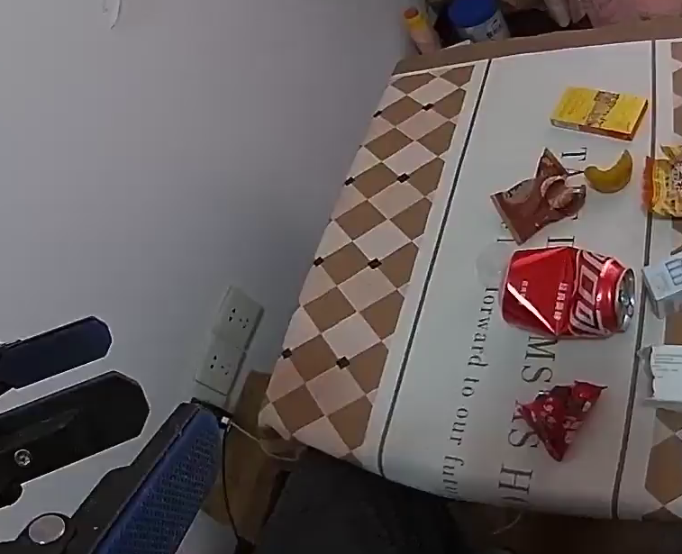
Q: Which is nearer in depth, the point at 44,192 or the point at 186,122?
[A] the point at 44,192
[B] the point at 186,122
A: [A] the point at 44,192
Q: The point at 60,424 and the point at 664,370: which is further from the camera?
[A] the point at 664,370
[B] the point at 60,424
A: [A] the point at 664,370
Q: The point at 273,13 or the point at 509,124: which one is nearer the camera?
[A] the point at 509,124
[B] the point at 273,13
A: [A] the point at 509,124
